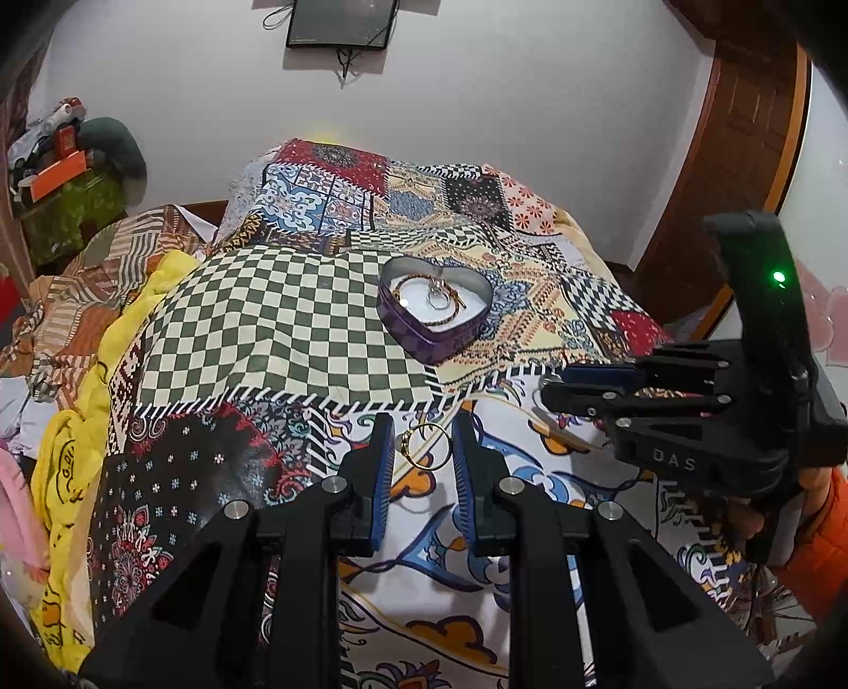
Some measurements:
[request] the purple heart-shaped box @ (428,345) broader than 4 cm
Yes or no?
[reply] yes
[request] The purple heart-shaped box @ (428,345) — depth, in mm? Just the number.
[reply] 243
